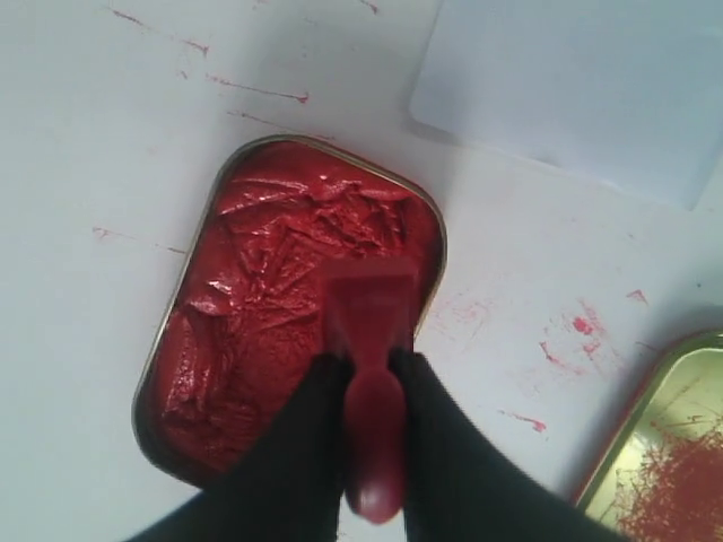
Between the white paper @ 576,85 and the red stamp @ 371,340, the more distant from the lens is the white paper.
The distance separating the red stamp @ 371,340 and pixel 86,107 is roughly 6.3 inches.
The depth of the gold tin lid @ 667,464 is 8.4 inches.
